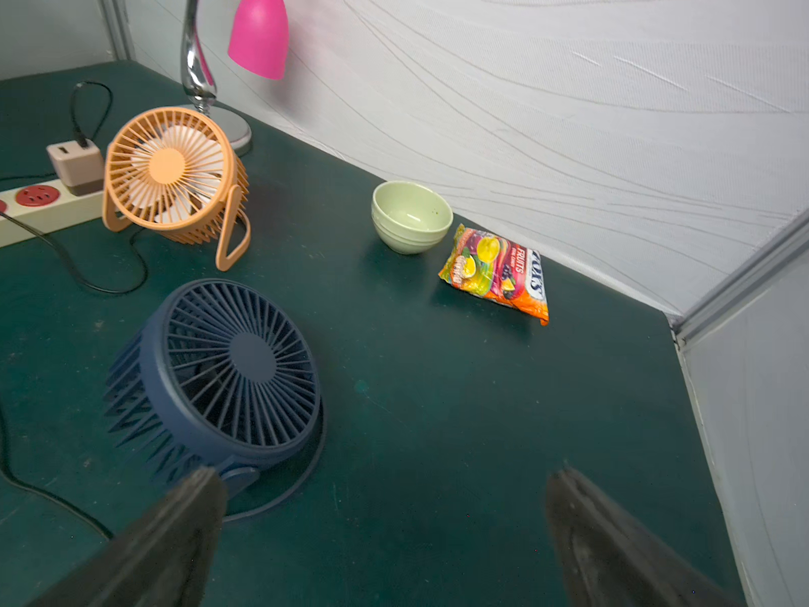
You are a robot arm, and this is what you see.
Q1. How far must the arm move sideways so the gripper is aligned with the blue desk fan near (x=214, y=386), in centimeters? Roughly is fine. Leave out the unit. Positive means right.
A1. -10

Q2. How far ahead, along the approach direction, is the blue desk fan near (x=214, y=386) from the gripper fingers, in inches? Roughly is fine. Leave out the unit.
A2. 4

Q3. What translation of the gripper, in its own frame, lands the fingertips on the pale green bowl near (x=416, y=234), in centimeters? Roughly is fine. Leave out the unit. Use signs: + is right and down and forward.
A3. [+5, +4, +38]

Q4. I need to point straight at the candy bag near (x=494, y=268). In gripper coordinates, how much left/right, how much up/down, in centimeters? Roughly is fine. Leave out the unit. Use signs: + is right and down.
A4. [+15, +9]

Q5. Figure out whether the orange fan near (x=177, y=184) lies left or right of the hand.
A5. left

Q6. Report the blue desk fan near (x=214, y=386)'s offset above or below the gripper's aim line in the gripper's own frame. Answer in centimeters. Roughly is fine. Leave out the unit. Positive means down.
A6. +5

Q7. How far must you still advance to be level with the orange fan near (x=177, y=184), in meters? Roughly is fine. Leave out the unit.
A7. 0.31

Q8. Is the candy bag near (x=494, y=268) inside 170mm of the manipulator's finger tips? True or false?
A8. False

